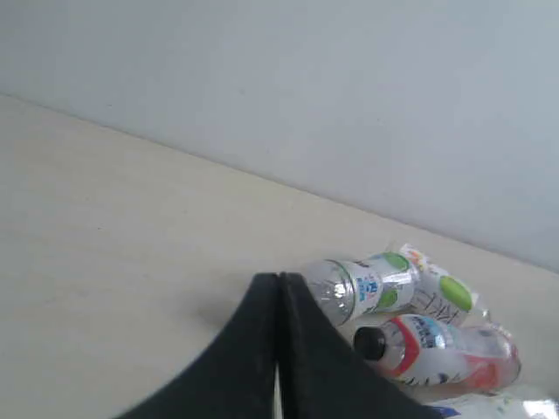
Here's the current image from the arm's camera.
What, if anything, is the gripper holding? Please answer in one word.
Nothing
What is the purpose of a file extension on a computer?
A file extension indicates the type of a file, which helps the system choose a suitable program to open it.
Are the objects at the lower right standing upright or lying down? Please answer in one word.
Lying
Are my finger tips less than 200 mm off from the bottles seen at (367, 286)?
No
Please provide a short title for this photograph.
Plastic bottles on a pale surface
